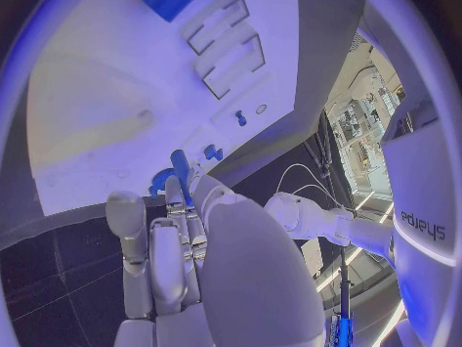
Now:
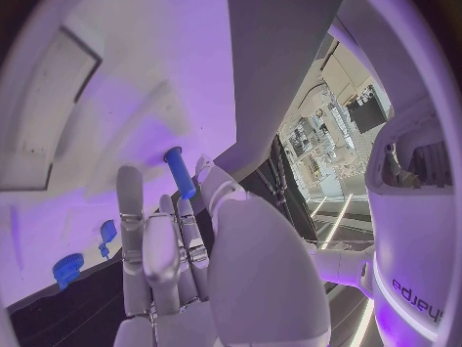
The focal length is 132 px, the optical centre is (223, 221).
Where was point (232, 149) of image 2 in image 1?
[290, 115]
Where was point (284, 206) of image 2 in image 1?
[328, 181]
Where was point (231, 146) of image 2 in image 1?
[289, 112]
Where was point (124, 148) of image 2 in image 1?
[243, 98]
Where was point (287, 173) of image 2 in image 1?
[333, 150]
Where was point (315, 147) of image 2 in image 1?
[365, 133]
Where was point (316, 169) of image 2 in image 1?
[366, 158]
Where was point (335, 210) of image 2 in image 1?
[381, 209]
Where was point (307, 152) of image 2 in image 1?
[356, 138]
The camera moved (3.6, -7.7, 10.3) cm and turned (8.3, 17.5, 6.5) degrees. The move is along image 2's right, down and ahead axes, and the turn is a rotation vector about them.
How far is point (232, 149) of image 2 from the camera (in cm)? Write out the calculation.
In image 1: (290, 115)
Lens distortion: too large to triangulate
Depth by eye ≈ 23.1 cm
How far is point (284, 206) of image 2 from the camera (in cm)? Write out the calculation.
In image 1: (328, 181)
Lens distortion: too large to triangulate
Depth by eye ≈ 62.3 cm
